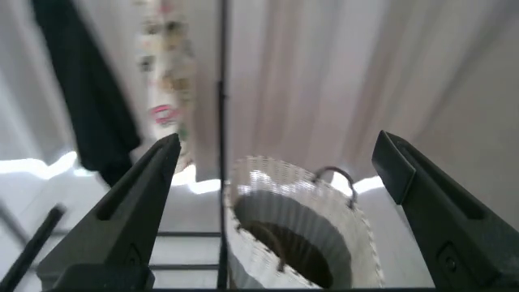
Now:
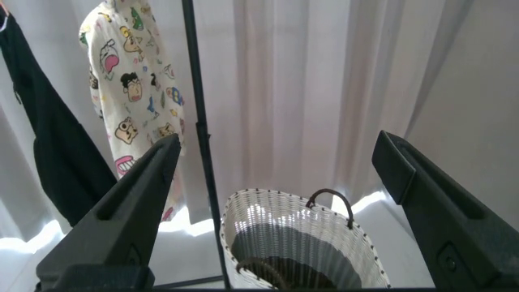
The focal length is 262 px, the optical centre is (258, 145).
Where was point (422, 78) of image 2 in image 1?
[454, 69]
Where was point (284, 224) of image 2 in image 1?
[286, 194]
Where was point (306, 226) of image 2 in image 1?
[308, 200]
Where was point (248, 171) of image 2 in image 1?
[258, 138]
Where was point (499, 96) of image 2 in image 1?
out of view
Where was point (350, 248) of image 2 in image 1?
[347, 227]
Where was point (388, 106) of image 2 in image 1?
[412, 94]
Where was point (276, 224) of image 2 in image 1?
[278, 193]
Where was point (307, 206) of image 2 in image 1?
[312, 181]
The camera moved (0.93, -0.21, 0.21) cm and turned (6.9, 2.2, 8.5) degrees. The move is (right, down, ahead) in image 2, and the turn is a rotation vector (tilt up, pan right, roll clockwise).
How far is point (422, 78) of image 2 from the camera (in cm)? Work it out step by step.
Same point in image 1: (454, 69)
Lens distortion: small
Without the rotation = (454, 69) rotated by (-6.9, -2.2, -8.5) degrees = (423, 78)
Disparity in x = 423 - 422 = 1 px, too small to triangulate
Depth ≈ 115.7 cm
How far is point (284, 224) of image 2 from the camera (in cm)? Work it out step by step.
Same point in image 1: (286, 194)
Lens distortion: small
Without the rotation = (286, 194) rotated by (-6.9, -2.2, -8.5) degrees = (286, 223)
Disparity in x = 286 - 284 = 2 px, too small to triangulate
Depth ≈ 89.7 cm
